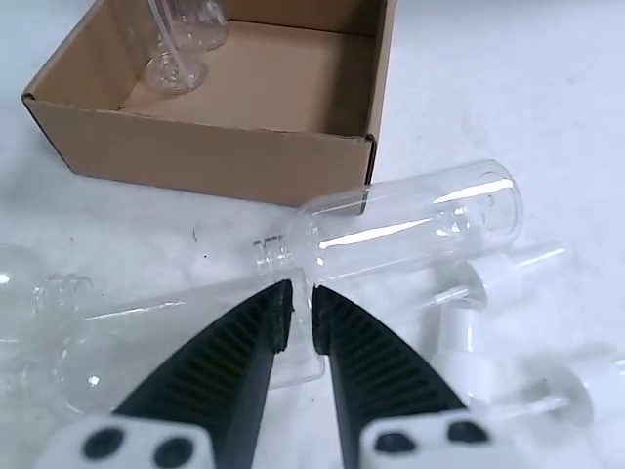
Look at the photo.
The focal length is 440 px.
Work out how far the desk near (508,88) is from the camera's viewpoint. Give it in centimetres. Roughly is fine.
roughly 28cm
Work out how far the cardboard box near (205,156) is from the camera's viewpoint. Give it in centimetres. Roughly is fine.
roughly 19cm
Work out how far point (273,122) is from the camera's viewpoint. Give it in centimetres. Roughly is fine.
roughly 25cm
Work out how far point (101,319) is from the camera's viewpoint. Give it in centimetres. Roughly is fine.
roughly 18cm
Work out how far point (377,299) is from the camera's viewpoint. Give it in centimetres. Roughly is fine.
roughly 19cm
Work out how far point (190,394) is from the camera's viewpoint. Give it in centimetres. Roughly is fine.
roughly 9cm
